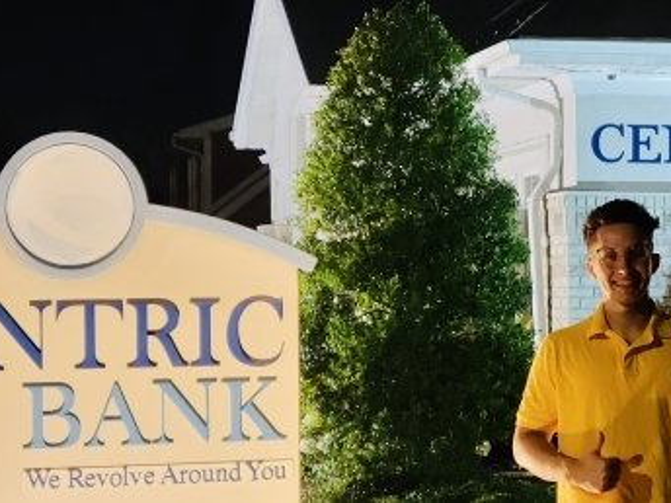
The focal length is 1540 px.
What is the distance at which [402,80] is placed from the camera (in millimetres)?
9187

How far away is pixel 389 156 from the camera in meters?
9.14

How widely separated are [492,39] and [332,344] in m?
2.78

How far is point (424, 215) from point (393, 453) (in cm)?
140

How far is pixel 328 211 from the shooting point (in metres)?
9.16

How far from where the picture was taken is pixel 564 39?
9603 millimetres

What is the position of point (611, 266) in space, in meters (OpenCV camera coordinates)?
(0.74, 0.04, 4.09)

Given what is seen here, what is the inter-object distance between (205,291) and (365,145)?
4025 millimetres

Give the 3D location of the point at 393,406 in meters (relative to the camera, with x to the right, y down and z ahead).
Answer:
(0.33, 0.90, 8.89)

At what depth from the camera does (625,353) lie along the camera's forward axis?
4.02 metres

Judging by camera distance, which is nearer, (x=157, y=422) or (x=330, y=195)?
(x=157, y=422)

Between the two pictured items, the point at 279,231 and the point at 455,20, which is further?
the point at 279,231

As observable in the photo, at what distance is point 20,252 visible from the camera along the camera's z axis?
5.14 m

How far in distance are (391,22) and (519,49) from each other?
2.97 ft

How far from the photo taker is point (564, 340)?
413 centimetres

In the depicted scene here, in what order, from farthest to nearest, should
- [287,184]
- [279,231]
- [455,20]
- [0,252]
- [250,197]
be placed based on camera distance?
[250,197] → [287,184] → [279,231] → [455,20] → [0,252]

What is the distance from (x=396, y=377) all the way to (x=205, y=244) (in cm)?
383

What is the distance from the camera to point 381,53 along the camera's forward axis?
30.1 feet

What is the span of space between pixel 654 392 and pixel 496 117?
7.72 meters

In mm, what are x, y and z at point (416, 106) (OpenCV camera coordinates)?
(484, -869, 9198)

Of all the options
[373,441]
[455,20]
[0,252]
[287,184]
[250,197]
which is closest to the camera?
[0,252]

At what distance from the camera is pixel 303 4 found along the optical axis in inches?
518
